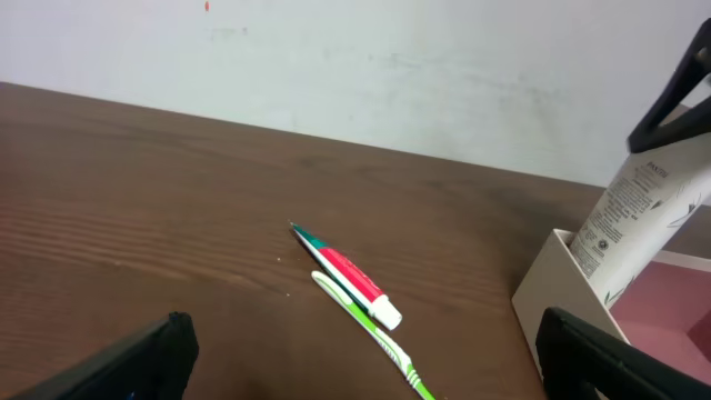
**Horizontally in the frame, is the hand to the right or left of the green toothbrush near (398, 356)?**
Left.

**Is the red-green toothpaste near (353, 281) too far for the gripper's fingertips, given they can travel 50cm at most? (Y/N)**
N.

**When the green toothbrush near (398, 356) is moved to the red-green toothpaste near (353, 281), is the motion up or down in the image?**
Up.

